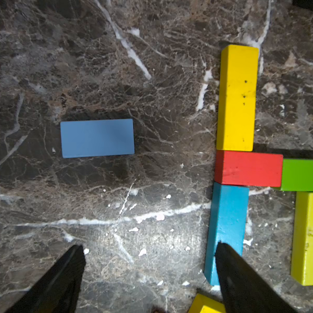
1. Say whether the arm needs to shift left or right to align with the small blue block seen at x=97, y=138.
Left.
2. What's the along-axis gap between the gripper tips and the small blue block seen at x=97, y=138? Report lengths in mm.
76 mm.
